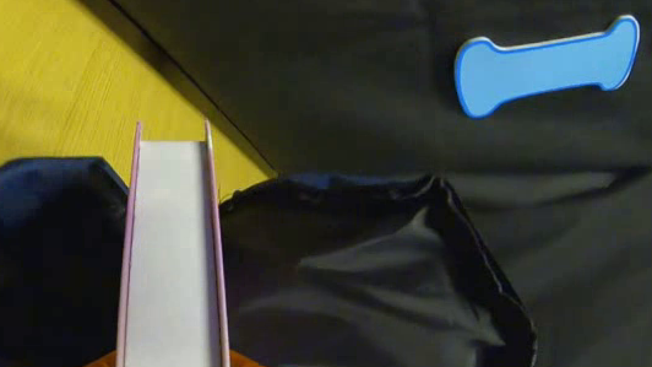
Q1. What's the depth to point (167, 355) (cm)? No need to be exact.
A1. Approx. 11 cm.

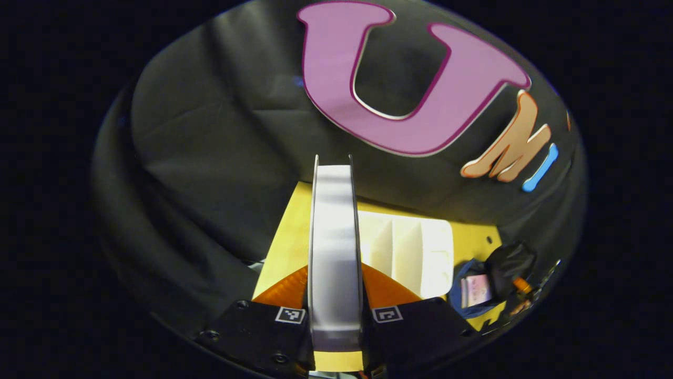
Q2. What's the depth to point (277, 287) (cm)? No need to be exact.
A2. Approx. 9 cm.

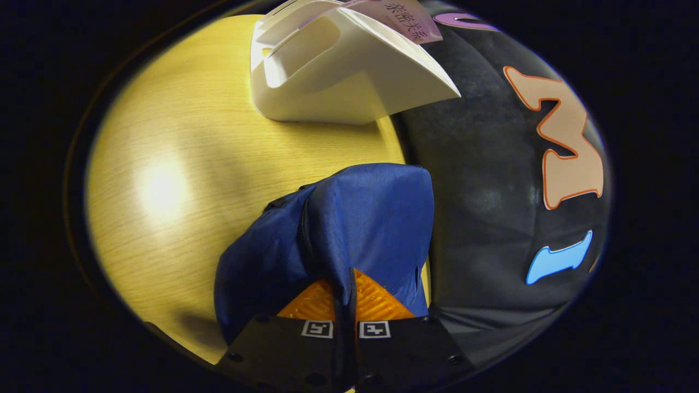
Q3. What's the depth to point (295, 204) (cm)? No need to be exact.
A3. Approx. 13 cm.

